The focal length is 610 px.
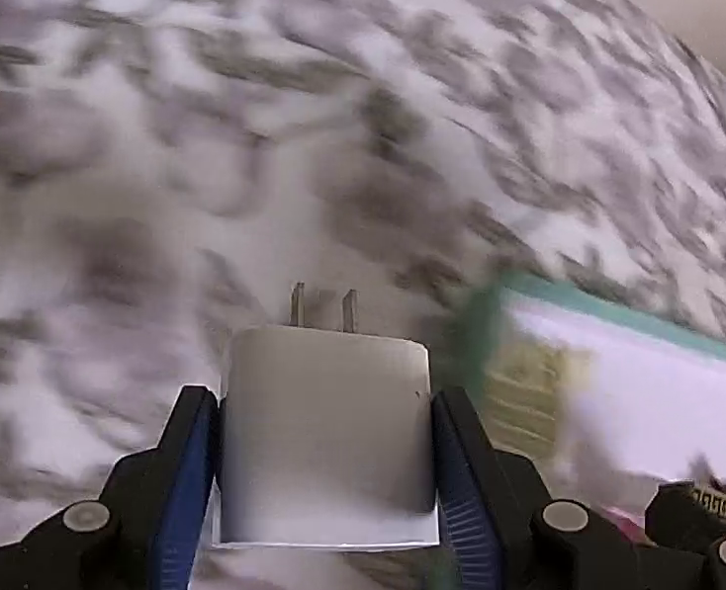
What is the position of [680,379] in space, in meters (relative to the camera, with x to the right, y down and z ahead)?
(0.189, 0.053, 0.324)

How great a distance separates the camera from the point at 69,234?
209 mm

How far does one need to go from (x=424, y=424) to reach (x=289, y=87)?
19.7 cm

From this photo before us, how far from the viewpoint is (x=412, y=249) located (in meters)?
0.271

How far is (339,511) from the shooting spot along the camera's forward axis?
0.107 m

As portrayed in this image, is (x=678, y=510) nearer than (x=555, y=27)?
Yes

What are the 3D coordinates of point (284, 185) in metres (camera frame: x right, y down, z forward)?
(-0.033, -0.046, 0.253)

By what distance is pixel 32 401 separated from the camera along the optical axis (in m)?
0.188

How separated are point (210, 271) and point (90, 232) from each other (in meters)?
0.049

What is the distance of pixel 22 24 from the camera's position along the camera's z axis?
22.0cm

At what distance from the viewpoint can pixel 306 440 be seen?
0.352 feet

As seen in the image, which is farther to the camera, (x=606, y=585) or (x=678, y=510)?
(x=678, y=510)

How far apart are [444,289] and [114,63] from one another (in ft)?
0.584

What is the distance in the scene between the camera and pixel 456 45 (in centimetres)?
32.3

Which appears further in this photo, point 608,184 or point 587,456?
point 608,184

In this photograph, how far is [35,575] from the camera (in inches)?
2.48

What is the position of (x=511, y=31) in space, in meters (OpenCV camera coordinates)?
(0.096, -0.164, 0.349)

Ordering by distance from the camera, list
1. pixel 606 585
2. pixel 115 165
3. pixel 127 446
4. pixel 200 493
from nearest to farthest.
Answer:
1. pixel 606 585
2. pixel 200 493
3. pixel 127 446
4. pixel 115 165

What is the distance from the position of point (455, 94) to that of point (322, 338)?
23.4 centimetres

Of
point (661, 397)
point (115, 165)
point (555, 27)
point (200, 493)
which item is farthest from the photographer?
point (555, 27)

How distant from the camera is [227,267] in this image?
0.233 metres

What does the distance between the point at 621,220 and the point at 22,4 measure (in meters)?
0.341

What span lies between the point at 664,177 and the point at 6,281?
387 millimetres
